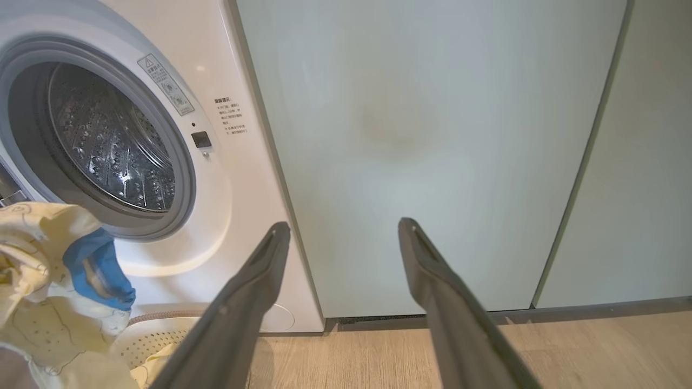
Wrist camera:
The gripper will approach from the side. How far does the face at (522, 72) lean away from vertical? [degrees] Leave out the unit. 0
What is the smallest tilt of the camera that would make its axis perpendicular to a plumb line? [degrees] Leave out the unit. 30
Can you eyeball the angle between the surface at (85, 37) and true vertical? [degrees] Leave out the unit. 6
